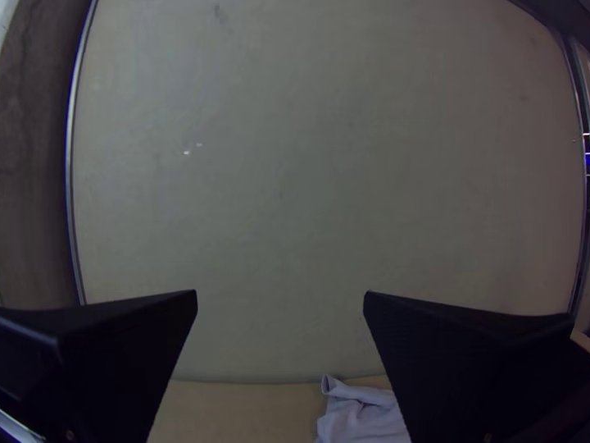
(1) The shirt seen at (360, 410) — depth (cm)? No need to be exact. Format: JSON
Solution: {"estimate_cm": 42}
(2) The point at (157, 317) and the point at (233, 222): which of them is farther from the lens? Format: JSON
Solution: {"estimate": "point at (233, 222)"}
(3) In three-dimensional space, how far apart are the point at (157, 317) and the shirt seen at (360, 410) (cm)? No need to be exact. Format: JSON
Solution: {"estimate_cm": 50}
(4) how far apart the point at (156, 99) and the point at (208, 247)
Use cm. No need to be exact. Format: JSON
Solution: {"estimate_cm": 30}
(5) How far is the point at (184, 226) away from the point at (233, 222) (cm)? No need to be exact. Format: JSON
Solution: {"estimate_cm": 9}
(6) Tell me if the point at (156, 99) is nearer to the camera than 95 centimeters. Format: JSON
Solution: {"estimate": true}
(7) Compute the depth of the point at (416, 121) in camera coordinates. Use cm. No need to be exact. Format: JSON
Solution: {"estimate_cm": 50}
